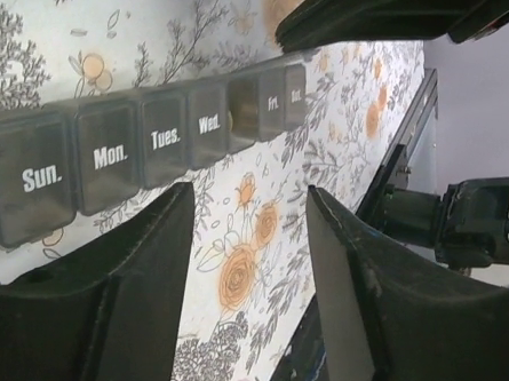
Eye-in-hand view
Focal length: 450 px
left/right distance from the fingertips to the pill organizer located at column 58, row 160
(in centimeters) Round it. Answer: 6 cm left to line up with the pill organizer located at column 58, row 160.
